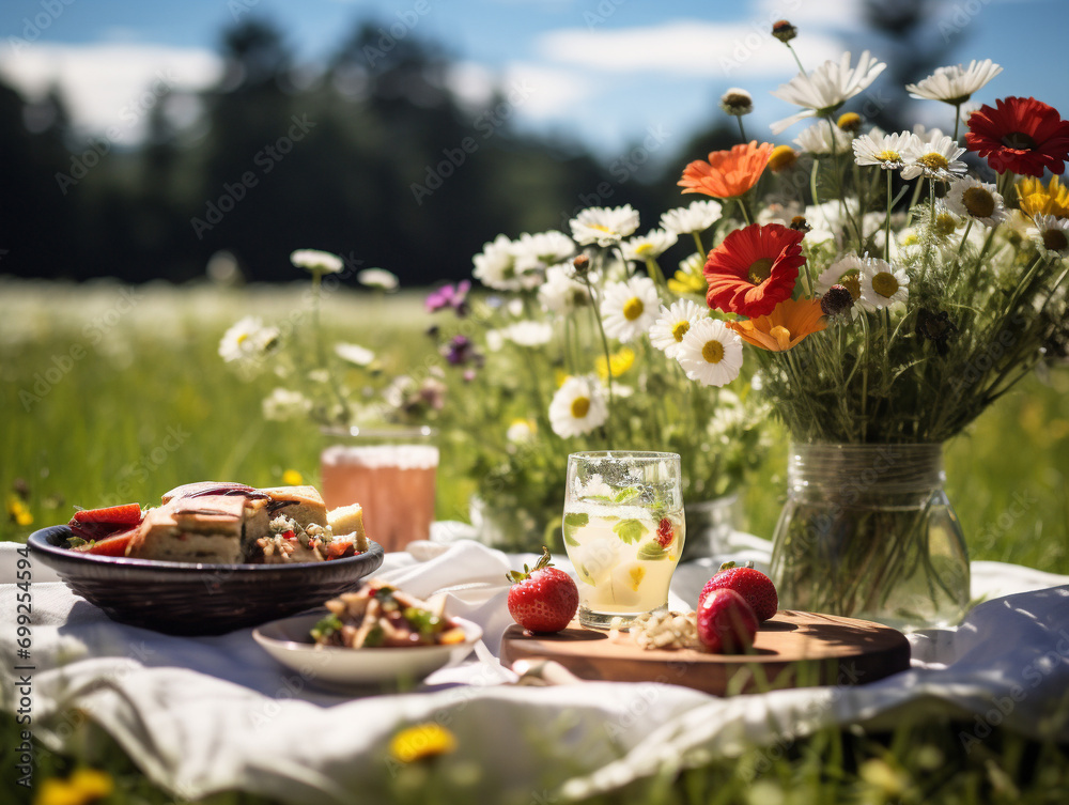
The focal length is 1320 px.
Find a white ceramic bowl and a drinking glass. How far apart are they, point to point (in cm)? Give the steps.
White ceramic bowl: pixel (357, 661), depth ≈ 80.1 cm
Drinking glass: pixel (623, 531), depth ≈ 92.0 cm
Gap in the image plane ≈ 18.2 cm
Depth gap = 92.0 - 80.1 = 11.9 cm
Total distance = √(gap in the image plane² + depth gap²) = √(18.2² + 11.9²) = 21.7 cm
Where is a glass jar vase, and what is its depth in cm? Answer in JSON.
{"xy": [870, 536], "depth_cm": 99.0}
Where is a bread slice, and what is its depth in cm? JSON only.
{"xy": [192, 531], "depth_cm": 86.4}
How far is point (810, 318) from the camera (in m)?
0.907
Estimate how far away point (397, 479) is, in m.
1.238
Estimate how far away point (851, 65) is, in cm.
95.4
